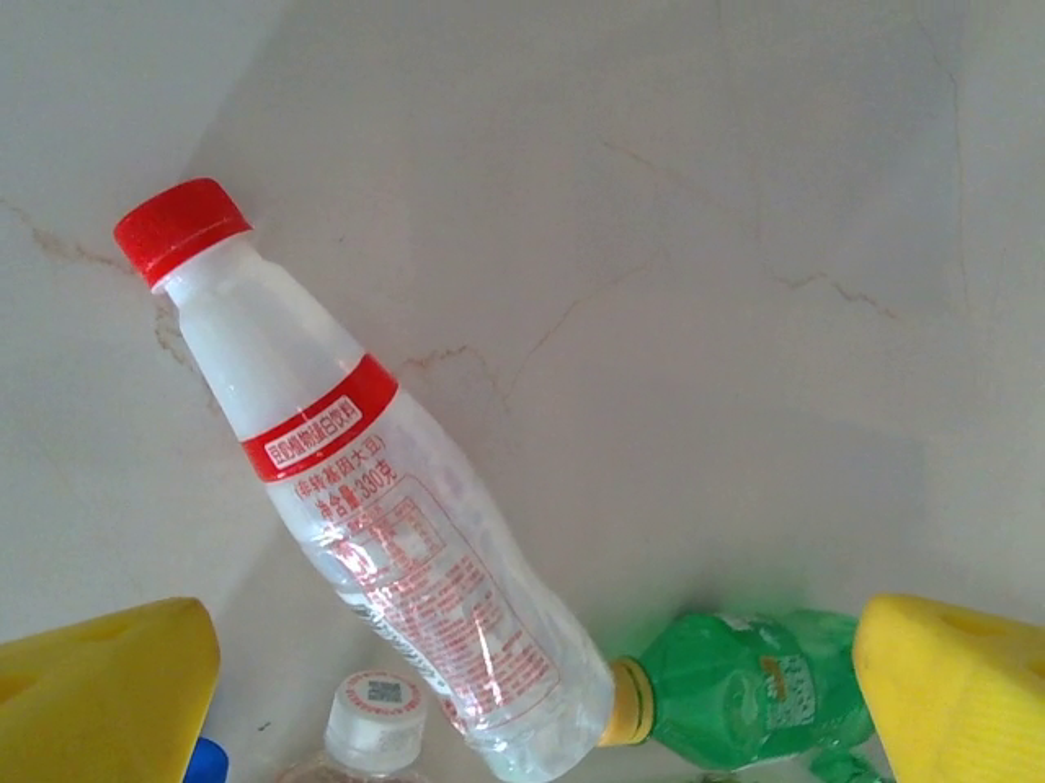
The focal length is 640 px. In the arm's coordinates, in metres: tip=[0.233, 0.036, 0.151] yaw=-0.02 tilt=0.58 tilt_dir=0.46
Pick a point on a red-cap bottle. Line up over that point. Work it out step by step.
Red-cap bottle: at (376, 506)
Spot straight below the gripper: (366, 472)
Error right in the picture ≈ 0.001 m
Error up in the picture ≈ -0.009 m
Picture right, in the arm's axes = (cos(yaw), sin(yaw)) = (cos(-0.02), sin(-0.02)) = (1.000, -0.020)
Picture up, in the arm's axes = (-sin(yaw), cos(yaw)) = (0.020, 1.000)
Move = error right × picture right + error up × picture up = 0.001 × (1.000, -0.020) + (-0.009) × (0.020, 1.000) = (0.001, -0.009) m
Goal = tip + move = (0.233, 0.036) + (0.001, -0.009) = (0.234, 0.027) m
Distance to move = √(0.001² + (-0.009)²) = 0.009 m
Lined up to begin with (within 0.02 m)? 0.009 < 0.02, so yes
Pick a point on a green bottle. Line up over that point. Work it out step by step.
Green bottle: at (735, 685)
Spot straight below the gripper: (366, 472)
Error right in the picture ≈ 0.139 m
Error up in the picture ≈ -0.112 m
Picture right, in the arm's axes = (cos(yaw), sin(yaw)) = (cos(-0.02), sin(-0.02)) = (1.000, -0.020)
Picture up, in the arm's axes = (-sin(yaw), cos(yaw)) = (0.020, 1.000)
Move = error right × picture right + error up × picture up = 0.139 × (1.000, -0.020) + (-0.112) × (0.020, 1.000) = (0.137, -0.115) m
Goal = tip + move = (0.233, 0.036) + (0.137, -0.115) = (0.370, -0.079) m
Distance to move = √(0.137² + (-0.115)²) = 0.179 m
Lined up to begin with (within 0.02 m)? 0.179 ≥ 0.02, so no
